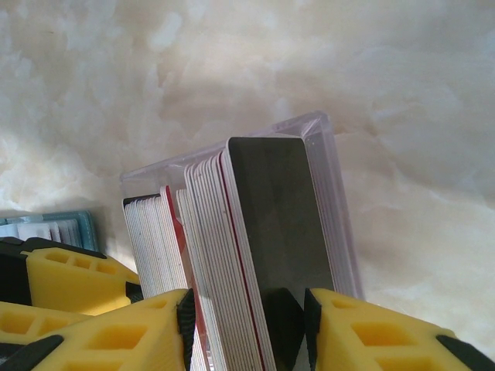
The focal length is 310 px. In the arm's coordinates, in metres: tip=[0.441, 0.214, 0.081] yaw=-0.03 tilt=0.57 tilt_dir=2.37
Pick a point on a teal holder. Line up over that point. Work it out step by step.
Teal holder: at (69, 229)
Going straight down, the gripper lands at: (249, 303)
Offset right in the picture ≈ -0.158 m
Offset up in the picture ≈ -0.001 m
Picture right, in the arm's axes = (cos(yaw), sin(yaw)) = (cos(-0.03), sin(-0.03)) = (1.000, -0.030)
Picture up, in the arm's axes = (-sin(yaw), cos(yaw)) = (0.030, 1.000)
Move = offset right × picture right + offset up × picture up = -0.158 × (1.000, -0.030) + (-0.001) × (0.030, 1.000) = (-0.158, 0.004) m
Target = tip + move = (0.441, 0.214) + (-0.158, 0.004) = (0.283, 0.218) m
Length of the move = √((-0.158)² + 0.004²) = 0.158 m
Lined up before moving (within 0.02 m)? 0.158 ≥ 0.02, so no
